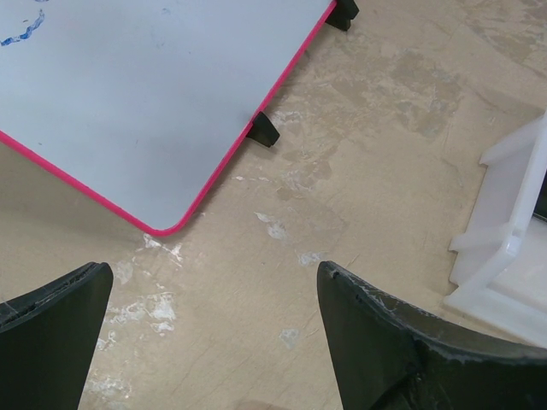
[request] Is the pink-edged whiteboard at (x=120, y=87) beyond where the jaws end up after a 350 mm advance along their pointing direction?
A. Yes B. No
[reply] B. No
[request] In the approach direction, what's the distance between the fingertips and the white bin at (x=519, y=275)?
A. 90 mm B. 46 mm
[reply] A. 90 mm
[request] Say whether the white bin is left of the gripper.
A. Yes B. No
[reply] B. No
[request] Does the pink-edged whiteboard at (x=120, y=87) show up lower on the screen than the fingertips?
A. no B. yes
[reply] A. no
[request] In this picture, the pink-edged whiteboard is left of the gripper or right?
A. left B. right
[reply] A. left
